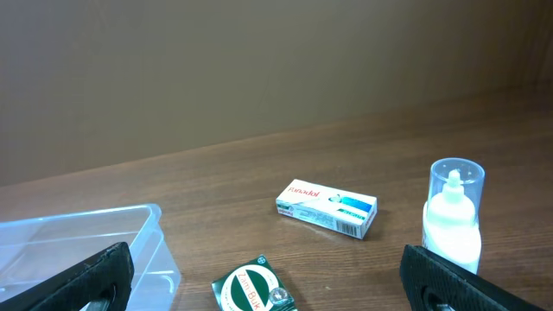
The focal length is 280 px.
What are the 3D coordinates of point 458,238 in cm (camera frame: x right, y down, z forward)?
(12.0, 5.5, 18.1)

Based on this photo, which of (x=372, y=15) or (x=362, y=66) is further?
(x=362, y=66)

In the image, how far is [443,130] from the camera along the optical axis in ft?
1.61

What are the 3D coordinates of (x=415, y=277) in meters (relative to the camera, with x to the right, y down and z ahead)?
(0.044, 0.039, 0.087)

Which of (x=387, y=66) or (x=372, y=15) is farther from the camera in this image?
(x=387, y=66)

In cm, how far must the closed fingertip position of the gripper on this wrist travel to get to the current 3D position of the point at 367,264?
23.4

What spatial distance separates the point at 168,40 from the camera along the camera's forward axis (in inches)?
21.17

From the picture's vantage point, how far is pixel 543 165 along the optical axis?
0.36m

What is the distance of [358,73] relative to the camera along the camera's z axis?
572 mm

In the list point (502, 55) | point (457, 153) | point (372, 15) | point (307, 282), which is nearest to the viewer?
point (307, 282)

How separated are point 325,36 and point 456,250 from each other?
45.9 cm

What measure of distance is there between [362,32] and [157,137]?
1.603 feet

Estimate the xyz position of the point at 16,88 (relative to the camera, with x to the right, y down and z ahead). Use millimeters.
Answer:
(-539, -138, 583)

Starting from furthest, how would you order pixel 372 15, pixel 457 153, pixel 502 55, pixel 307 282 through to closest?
pixel 502 55, pixel 372 15, pixel 457 153, pixel 307 282

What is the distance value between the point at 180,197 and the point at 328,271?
0.965 ft

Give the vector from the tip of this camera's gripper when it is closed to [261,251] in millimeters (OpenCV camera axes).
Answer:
(-15, 82, 242)

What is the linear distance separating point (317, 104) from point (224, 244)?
0.37 meters

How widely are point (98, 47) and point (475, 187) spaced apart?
2.100ft

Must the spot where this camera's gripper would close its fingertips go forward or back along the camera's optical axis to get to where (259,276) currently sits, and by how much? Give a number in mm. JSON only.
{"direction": "forward", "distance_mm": 178}

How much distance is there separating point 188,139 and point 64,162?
1.044 feet

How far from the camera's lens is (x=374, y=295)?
26.1 cm

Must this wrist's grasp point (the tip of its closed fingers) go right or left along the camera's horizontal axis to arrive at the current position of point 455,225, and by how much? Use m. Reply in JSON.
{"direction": "right", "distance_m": 0.118}

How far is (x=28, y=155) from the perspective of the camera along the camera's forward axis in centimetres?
66.1

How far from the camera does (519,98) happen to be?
535 millimetres

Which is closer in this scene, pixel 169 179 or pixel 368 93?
pixel 169 179

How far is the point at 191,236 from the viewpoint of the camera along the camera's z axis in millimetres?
389

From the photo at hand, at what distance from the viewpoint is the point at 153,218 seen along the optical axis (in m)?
0.25
